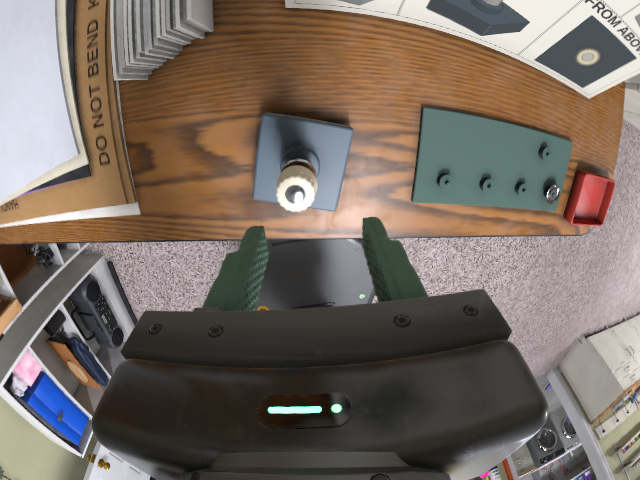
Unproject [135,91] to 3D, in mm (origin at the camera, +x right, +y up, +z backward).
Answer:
(-210, 169, -239)

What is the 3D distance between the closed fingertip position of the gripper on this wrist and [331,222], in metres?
0.165

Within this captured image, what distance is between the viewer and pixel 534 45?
0.614 ft

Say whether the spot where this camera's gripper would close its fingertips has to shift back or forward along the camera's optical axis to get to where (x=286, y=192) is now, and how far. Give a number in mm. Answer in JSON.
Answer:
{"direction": "forward", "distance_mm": 26}

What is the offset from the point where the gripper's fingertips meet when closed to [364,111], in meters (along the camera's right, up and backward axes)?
(0.049, 0.130, -0.102)

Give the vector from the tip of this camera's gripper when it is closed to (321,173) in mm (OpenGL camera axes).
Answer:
(5, 64, -108)

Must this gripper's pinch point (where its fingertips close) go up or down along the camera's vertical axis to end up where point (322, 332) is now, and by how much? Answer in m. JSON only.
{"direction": "down", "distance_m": 0.026}

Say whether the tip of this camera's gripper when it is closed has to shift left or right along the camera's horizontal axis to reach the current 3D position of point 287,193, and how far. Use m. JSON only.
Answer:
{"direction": "left", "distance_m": 0.019}

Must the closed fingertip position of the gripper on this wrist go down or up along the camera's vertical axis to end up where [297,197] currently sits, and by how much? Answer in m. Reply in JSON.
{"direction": "up", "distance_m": 0.027}

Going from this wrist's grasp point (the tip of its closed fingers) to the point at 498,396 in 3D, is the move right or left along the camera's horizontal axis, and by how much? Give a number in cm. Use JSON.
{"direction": "right", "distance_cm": 4.1}

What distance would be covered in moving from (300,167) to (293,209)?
3.2 centimetres

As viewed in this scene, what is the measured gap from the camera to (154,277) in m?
1.319

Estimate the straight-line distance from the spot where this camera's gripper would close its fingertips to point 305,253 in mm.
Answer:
808

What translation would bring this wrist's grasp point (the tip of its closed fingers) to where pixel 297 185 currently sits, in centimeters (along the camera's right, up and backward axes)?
(-1.2, 3.5, -2.4)

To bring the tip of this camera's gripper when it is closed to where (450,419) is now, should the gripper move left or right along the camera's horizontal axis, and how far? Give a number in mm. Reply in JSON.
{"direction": "right", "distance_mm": 29}

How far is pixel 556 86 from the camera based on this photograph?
0.234 metres

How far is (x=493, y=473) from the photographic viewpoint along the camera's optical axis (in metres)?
1.148

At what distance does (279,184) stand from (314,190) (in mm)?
25

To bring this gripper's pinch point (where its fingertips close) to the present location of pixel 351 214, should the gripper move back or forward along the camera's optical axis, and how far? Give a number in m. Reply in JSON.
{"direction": "forward", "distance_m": 0.159}

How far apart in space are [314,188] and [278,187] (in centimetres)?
2.6
